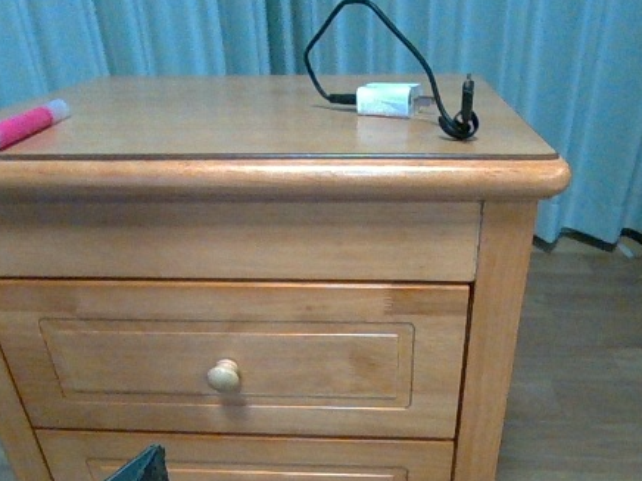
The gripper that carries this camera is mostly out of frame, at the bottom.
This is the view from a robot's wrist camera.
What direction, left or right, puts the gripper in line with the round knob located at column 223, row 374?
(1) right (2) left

2

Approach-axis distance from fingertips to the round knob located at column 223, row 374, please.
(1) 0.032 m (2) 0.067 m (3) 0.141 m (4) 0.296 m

4

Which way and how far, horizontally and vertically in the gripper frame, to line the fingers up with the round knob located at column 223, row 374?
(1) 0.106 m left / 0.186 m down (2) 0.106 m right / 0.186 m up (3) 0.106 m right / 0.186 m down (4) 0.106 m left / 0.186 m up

1

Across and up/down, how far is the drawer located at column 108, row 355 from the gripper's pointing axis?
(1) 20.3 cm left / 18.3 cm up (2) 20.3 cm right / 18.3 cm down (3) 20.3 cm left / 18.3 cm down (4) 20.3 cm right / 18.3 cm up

3

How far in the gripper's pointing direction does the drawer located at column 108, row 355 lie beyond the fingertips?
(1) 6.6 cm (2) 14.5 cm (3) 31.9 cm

3

